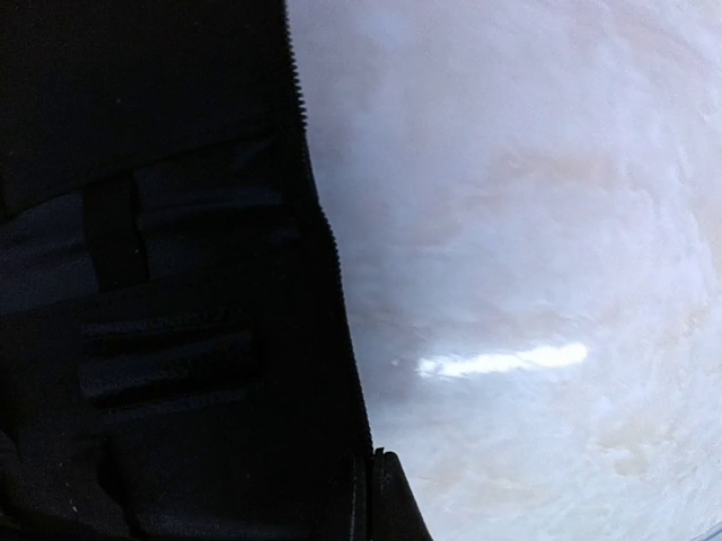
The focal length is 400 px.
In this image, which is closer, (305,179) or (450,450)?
(305,179)

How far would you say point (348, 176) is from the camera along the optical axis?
0.355 ft

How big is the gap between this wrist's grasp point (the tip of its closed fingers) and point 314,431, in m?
0.03

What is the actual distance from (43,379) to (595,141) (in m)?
0.21

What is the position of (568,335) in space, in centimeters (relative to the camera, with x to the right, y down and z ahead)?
(7.0, 2.2, 12.3)

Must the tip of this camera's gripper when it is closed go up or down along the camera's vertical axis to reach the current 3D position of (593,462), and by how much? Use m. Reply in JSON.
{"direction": "down", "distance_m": 0.031}

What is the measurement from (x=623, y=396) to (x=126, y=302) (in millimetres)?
186

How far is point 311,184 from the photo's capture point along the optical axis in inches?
4.25

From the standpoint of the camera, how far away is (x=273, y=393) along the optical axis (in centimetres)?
11.8

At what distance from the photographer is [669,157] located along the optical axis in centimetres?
11.4

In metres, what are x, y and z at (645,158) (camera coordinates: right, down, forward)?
(0.101, -0.040, 0.113)

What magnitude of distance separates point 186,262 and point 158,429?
0.204ft

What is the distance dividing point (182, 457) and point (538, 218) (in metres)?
0.14

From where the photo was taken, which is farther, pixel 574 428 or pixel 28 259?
pixel 574 428

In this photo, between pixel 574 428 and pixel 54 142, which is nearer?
pixel 54 142

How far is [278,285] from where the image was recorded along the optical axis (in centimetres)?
11.3

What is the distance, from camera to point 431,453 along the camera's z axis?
128mm

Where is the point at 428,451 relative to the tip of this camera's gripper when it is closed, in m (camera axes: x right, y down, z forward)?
(0.022, 0.012, 0.033)

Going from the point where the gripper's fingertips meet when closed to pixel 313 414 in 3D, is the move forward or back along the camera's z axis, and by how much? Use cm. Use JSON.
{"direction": "forward", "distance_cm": 2.5}

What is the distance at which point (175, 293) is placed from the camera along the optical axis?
0.370ft

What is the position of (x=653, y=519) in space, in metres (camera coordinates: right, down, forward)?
(0.168, 0.143, 0.154)

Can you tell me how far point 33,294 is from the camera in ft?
0.35

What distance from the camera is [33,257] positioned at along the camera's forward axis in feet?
0.34

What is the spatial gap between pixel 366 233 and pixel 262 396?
0.06 m

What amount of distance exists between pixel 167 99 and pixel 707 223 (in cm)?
20.3
